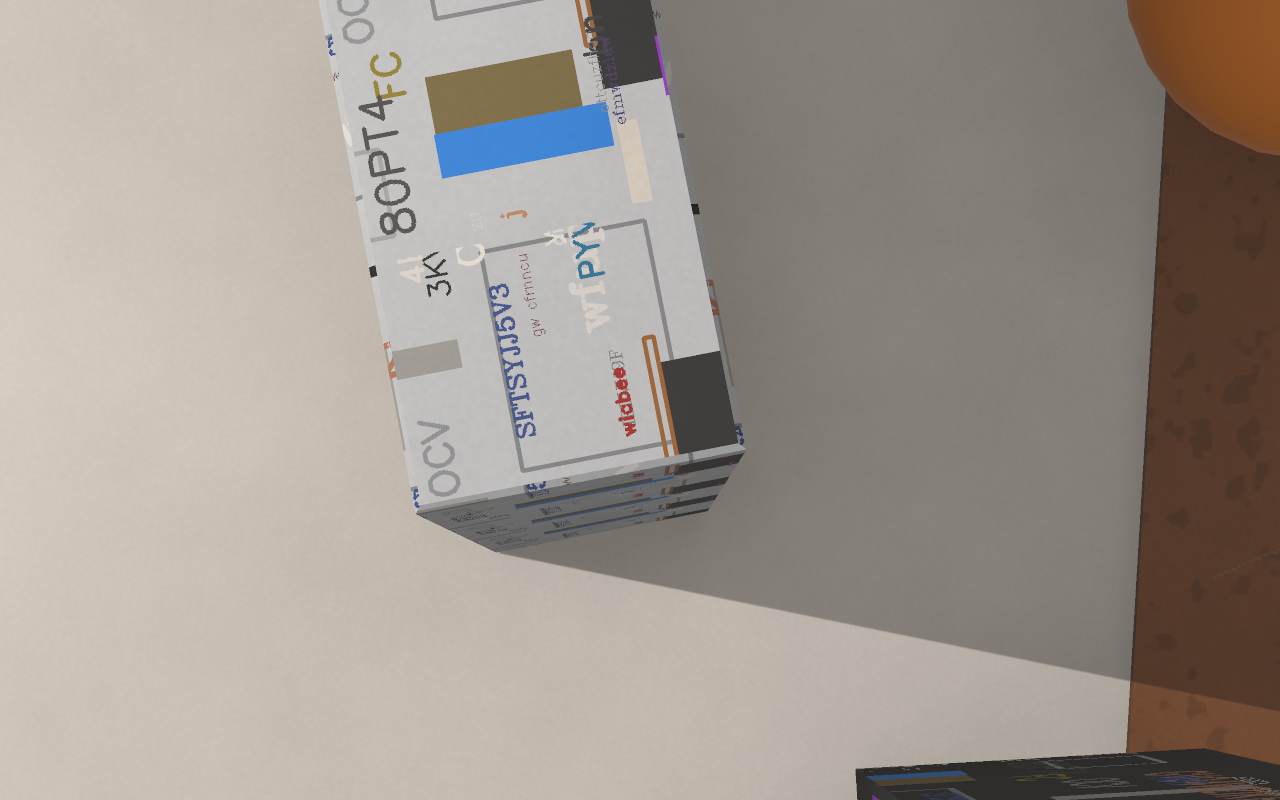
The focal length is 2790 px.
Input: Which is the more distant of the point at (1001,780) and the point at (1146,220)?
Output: point at (1146,220)
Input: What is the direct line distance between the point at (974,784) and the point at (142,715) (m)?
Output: 0.147
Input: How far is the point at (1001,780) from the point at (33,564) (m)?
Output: 0.170
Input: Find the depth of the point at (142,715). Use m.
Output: 0.473
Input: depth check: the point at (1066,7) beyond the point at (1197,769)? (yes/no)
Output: Yes.
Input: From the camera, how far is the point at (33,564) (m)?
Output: 0.475
